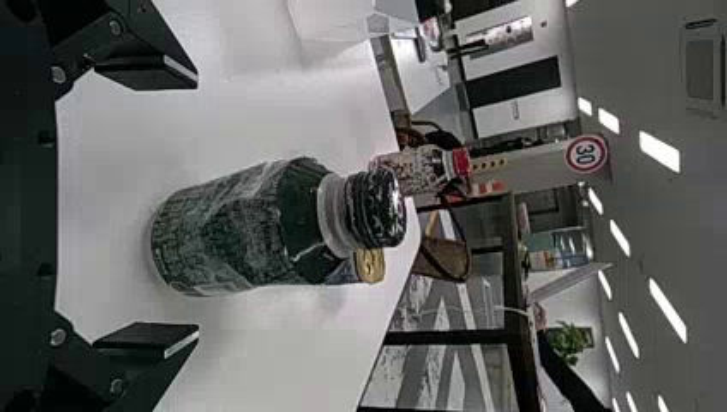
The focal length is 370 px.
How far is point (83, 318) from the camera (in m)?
0.184
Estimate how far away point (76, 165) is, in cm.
19.5
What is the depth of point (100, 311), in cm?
19.2
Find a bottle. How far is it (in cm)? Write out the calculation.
Position in the image: (268, 227)
Edges: (272, 164), (283, 283)
Apparent size = √((283 - 272)² + (283 - 164)²) = 120 px
Actual size ≈ 6.1 cm
Depth = focal length × actual size / apparent size = 370 × 6.1 / 120 = 18.8 cm
